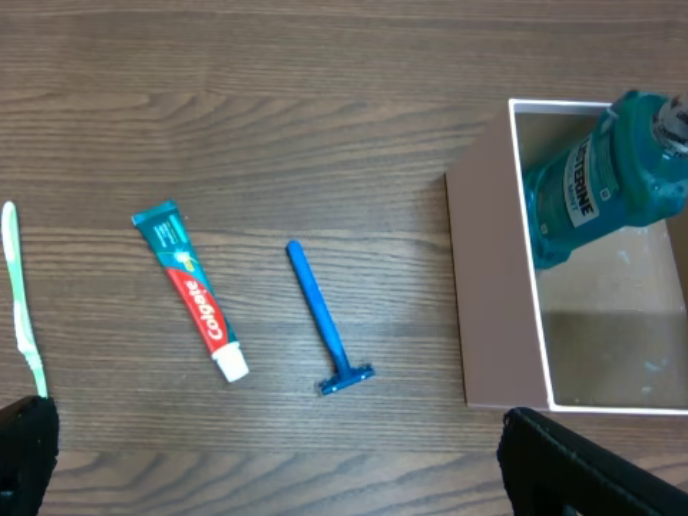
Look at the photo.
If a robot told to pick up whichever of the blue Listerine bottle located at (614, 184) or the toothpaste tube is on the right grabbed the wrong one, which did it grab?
The toothpaste tube
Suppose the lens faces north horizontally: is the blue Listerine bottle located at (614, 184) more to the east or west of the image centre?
East
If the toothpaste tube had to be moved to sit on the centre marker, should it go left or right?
Right
